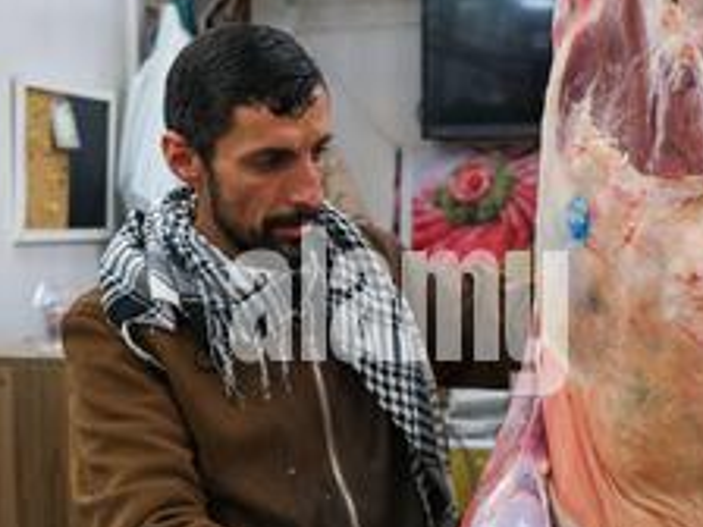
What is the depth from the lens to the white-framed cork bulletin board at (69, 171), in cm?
260.7
